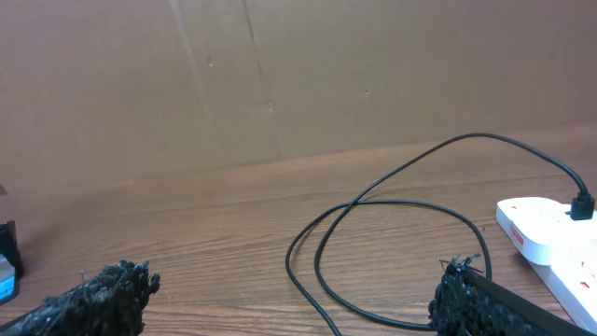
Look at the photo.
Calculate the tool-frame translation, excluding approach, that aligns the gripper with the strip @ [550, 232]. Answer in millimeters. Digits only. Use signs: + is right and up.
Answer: +219, -88
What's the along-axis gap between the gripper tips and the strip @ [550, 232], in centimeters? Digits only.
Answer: 14.1
